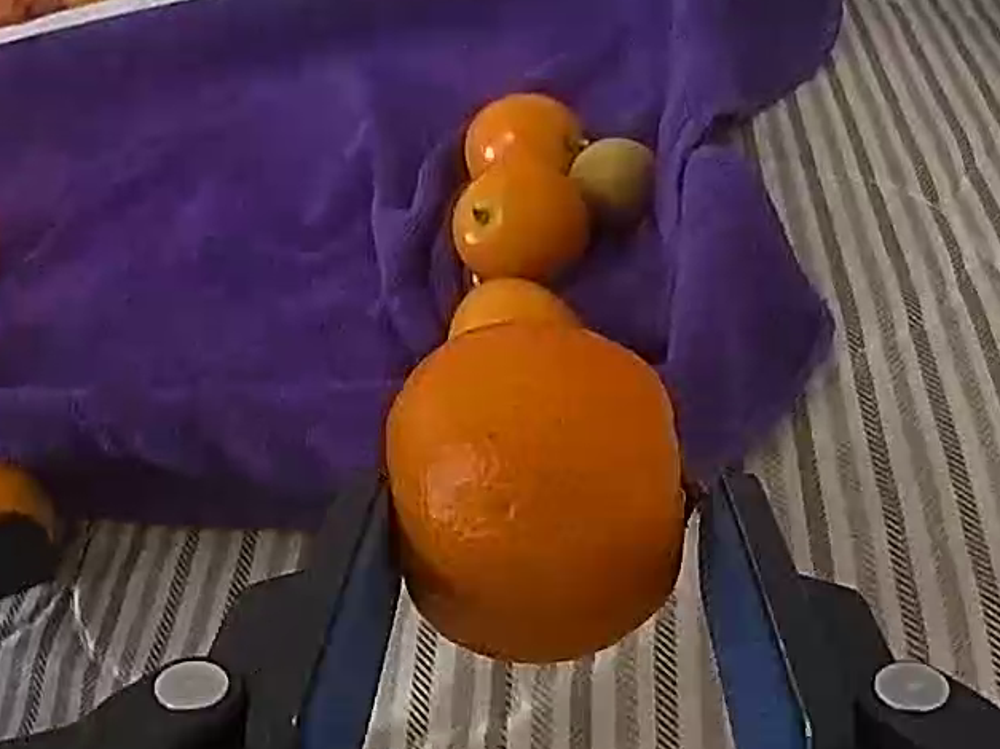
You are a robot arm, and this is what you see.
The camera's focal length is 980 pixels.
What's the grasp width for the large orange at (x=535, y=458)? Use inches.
The large orange at (x=535, y=458) has a width of 1.3 inches.
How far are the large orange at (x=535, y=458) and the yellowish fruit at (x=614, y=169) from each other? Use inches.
Measured in 3D, the distance from the large orange at (x=535, y=458) to the yellowish fruit at (x=614, y=169) is 5.8 inches.
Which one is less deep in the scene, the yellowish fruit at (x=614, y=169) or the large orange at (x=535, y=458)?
Looking at the yellowish fruit at (x=614, y=169) and the large orange at (x=535, y=458), what sits nearer the lens is the large orange.
